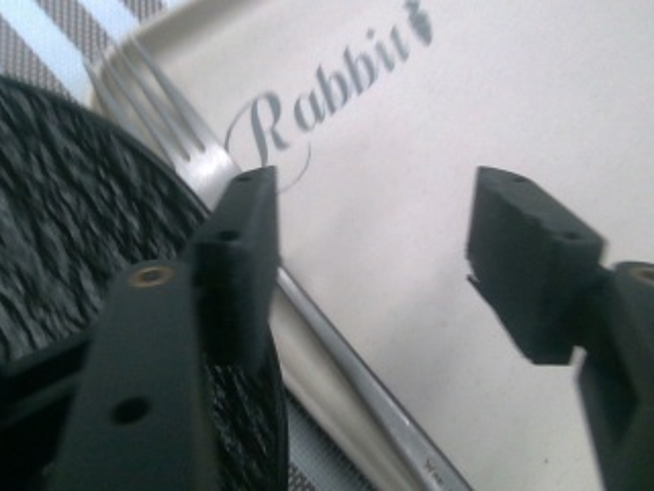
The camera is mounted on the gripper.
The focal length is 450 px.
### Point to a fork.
(221, 168)

